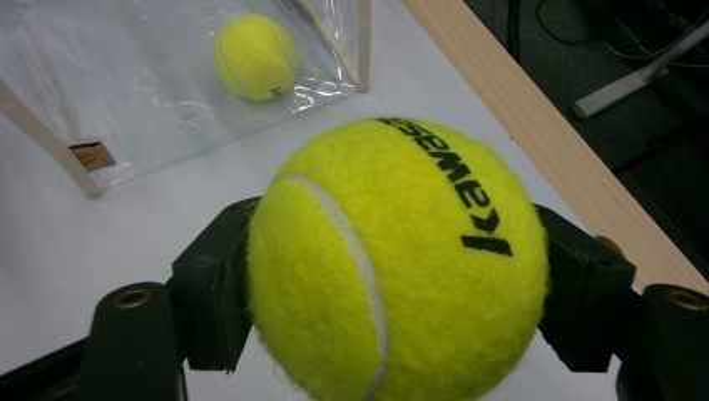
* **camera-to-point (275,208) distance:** 2.7 inches.
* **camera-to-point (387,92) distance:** 13.9 inches.
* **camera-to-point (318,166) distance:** 2.7 inches.
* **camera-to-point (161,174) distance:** 11.3 inches.
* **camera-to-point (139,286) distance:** 2.7 inches.
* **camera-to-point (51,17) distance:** 12.7 inches.
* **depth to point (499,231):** 2.4 inches.
